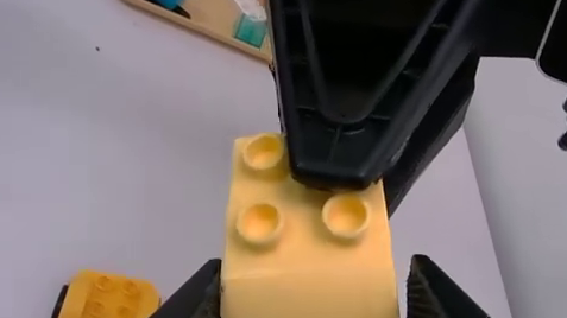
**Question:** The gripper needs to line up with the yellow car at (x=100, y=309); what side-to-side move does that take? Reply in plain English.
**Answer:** The horizontal offset in the image from the tool tip to the yellow car at (x=100, y=309) is 5.4in to the left.

